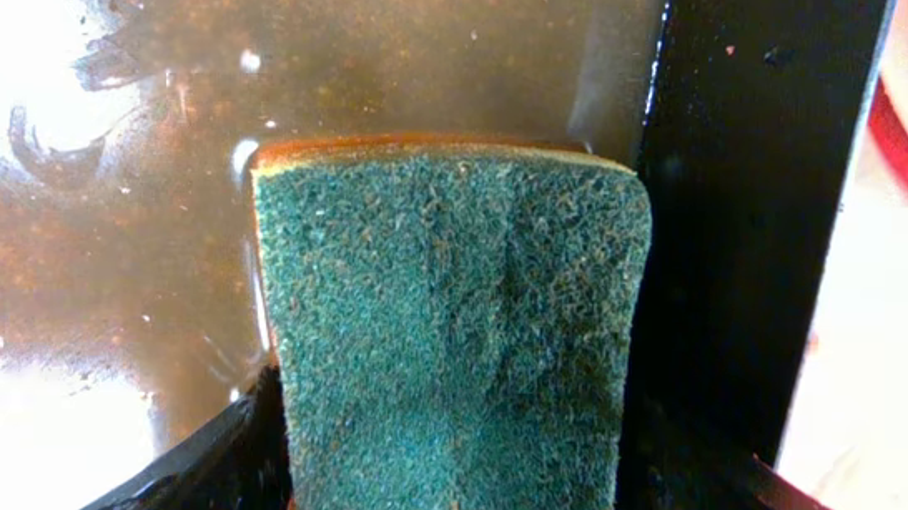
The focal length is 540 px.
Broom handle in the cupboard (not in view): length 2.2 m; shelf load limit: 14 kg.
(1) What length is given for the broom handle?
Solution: The broom handle's length is given as 2.2 m.
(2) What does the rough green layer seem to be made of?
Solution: It seems to be made of matted synthetic fibres, like a scouring pad.
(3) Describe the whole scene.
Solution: A close-up shows a sponge with a rough green top, held between dark shapes at the bottom of the view that are probably the gripper's fingers. It is over a shiny brown surface with bright reflections and small specks. A black band runs down the right side, with a pale area and a bit of red beyond it.
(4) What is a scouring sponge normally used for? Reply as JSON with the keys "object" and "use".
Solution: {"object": "scouring sponge", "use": "scrubbing and cleaning dishes or surfaces"}
